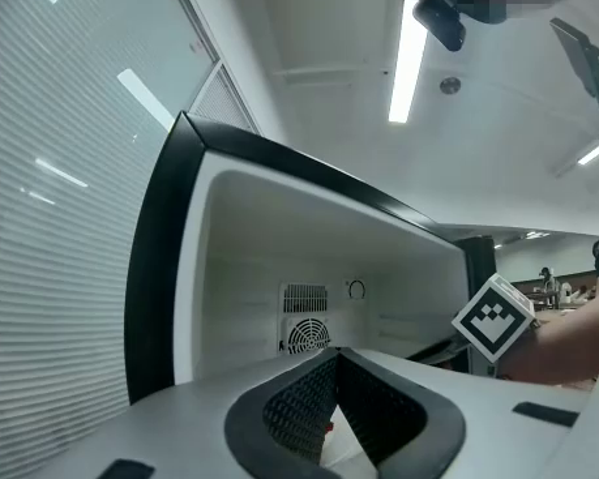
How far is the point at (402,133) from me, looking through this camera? Around 228.7 centimetres.
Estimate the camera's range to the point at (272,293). Around 31.3 centimetres.
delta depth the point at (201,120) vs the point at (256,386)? Around 3.2 centimetres.
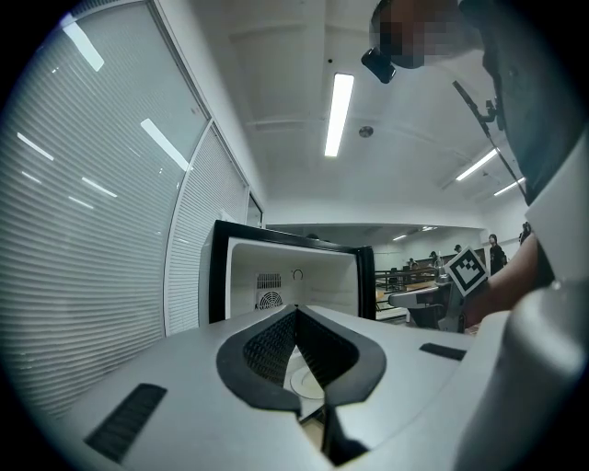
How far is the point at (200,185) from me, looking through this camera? Around 92.4 centimetres.
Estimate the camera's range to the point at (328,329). Around 7.2 centimetres.
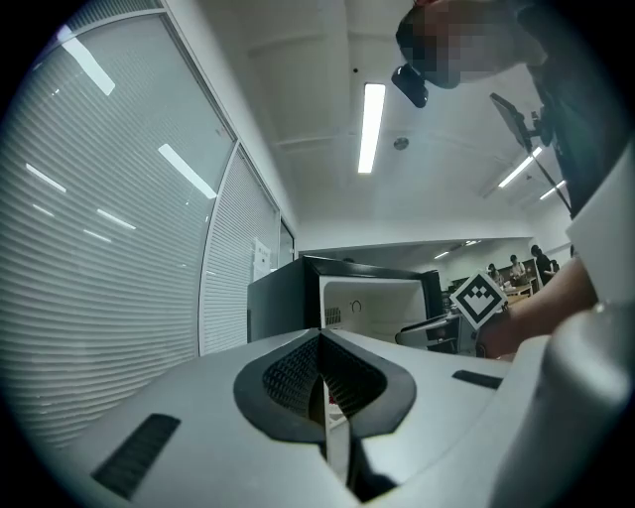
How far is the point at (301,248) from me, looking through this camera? Around 297.4 centimetres.
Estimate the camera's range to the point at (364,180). Around 261.8 centimetres.
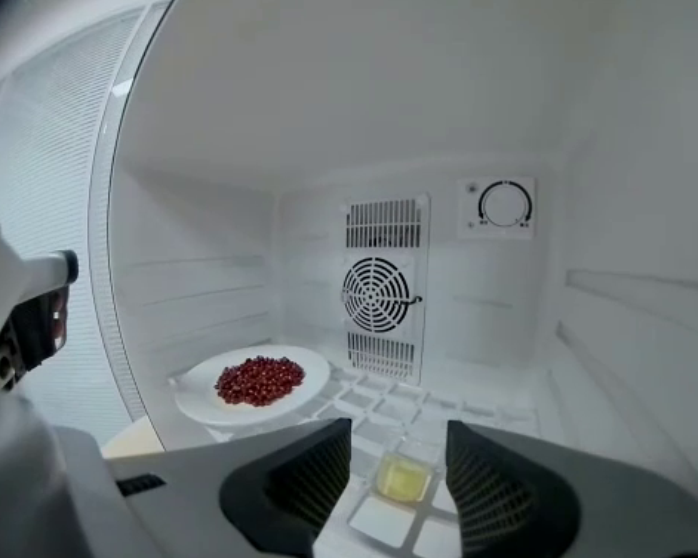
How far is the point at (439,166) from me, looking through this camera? Around 18.9 centimetres.
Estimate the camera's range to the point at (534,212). Around 14.5 centimetres.
